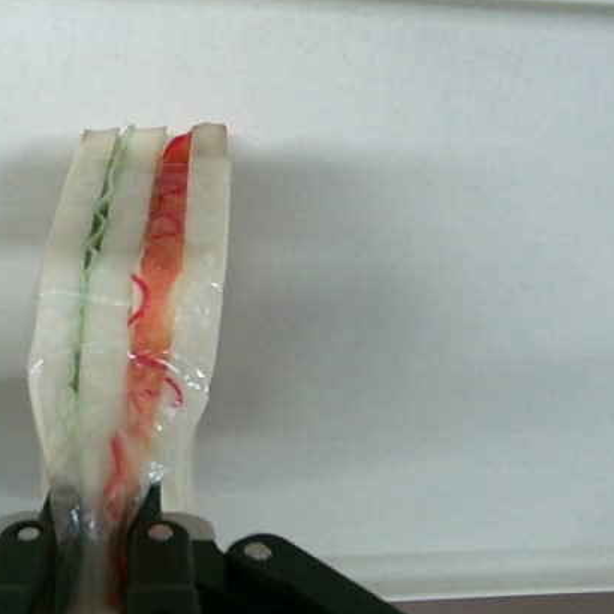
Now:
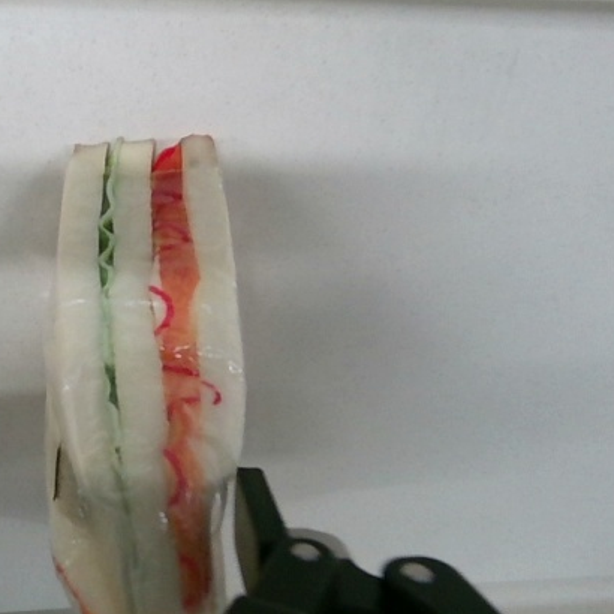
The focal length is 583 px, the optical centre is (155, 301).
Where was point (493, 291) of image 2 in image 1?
[493, 275]
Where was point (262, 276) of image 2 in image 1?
[279, 256]
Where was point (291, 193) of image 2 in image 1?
[308, 179]
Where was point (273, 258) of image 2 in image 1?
[289, 239]
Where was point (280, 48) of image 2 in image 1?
[303, 43]
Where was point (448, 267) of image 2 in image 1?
[452, 252]
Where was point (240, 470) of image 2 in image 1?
on the gripper
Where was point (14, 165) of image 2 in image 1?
[52, 147]
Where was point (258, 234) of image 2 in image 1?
[276, 217]
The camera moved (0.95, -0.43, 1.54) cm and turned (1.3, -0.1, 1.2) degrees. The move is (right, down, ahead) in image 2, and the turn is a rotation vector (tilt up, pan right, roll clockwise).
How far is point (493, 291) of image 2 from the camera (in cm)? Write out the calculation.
In image 1: (493, 275)
Lens distortion: small
With the camera's turn undone = (493, 275) rotated by (-1.3, 0.1, -1.2) degrees = (494, 281)
Parallax in y = 281 - 291 = -10 px
Pixels from centre = 281 - 301 = -20 px
Depth = (focal length × move down - pixels from centre × move ahead) / parallax = (583 × (-0.43) - (-20) × 1.54) / (-10) = (-250.69 - (-30.8)) / (-10) = -219.89 / (-10) = 22.0 cm
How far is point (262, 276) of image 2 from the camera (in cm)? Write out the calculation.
In image 1: (279, 256)
Lens distortion: small
With the camera's turn undone = (279, 256) rotated by (-1.3, 0.1, -1.2) degrees = (279, 267)
Parallax in x = 279 - 262 = 17 px
Pixels from centre = 279 - 155 = 124 px
Depth = (focal length × move right - pixels from centre × move ahead) / parallax = (583 × 0.95 - 124 × 1.54) / 17 = (553.85 - 190.96) / 17 = 362.89 / 17 = 21.3 cm
